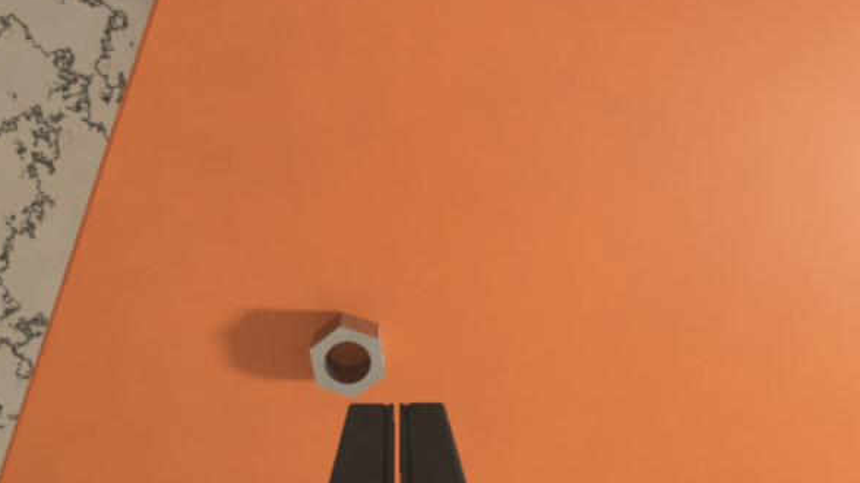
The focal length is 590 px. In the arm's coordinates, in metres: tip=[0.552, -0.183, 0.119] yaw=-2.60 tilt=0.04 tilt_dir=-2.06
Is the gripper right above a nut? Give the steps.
Nut: pixel (341, 373)
Where the gripper would land: (389, 332)
Error right in the image ≈ -0.014 m
Error up in the image ≈ -0.010 m
Image right, in the arm's axes = (cos(yaw), sin(yaw)) = (cos(-2.60), sin(-2.60)) = (-0.857, -0.516)
Image up, in the arm's axes = (-sin(yaw), cos(yaw)) = (0.516, -0.857)
Move = error right × image right + error up × image up = -0.014 × (-0.857, -0.516) + (-0.010) × (0.516, -0.857) = (0.007, 0.016) m
Target = tip + move = (0.552, -0.183) + (0.007, 0.016) = (0.559, -0.167) m
Distance to move = √(0.007² + 0.016²) = 0.017 m
Lined up (within 0.02 m)? 0.017 < 0.02, so yes
